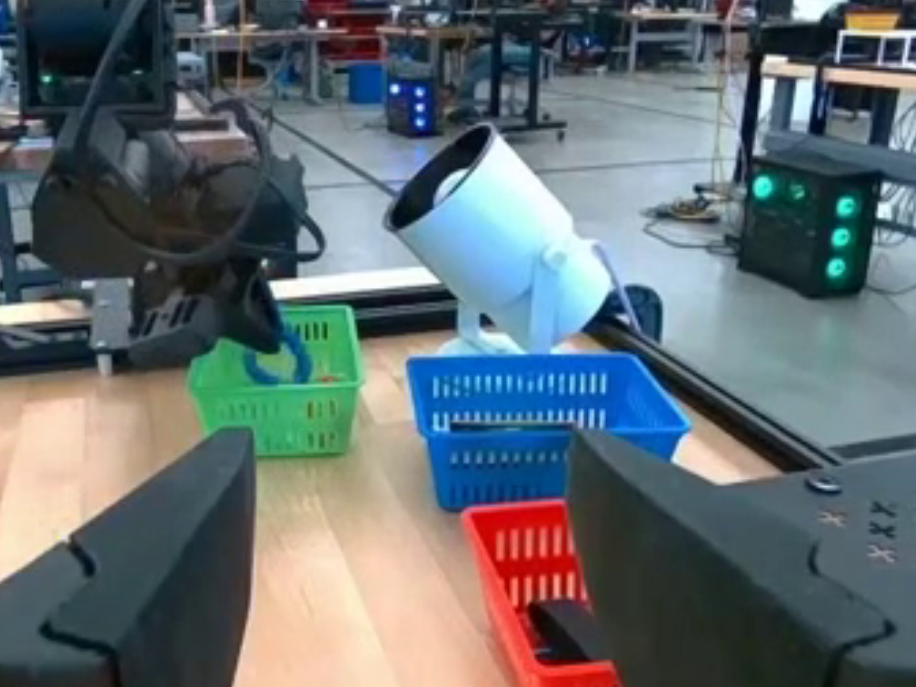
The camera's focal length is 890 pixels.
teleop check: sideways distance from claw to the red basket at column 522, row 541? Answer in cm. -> Right: 7.5 cm.
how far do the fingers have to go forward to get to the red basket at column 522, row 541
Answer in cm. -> 26.1 cm.
